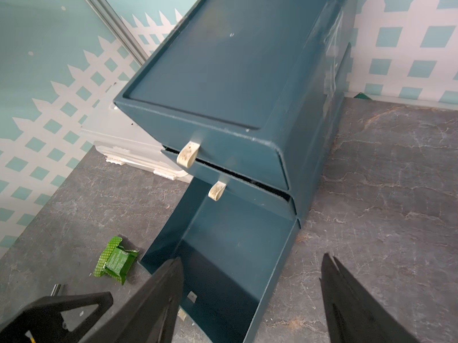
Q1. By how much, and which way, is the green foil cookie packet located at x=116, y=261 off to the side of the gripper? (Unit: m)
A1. That's 0.248 m to the left.

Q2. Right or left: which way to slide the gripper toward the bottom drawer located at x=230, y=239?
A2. left

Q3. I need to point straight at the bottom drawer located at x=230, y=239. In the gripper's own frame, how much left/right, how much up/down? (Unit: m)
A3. The gripper should go 0.032 m to the left and 0.161 m down.

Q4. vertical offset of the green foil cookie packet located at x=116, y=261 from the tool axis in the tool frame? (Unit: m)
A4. The gripper should go 0.219 m down.

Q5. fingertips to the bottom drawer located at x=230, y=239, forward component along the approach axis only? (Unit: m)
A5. Roughly 0.176 m.

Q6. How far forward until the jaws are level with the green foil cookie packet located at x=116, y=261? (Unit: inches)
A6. Approx. 7.1 in.

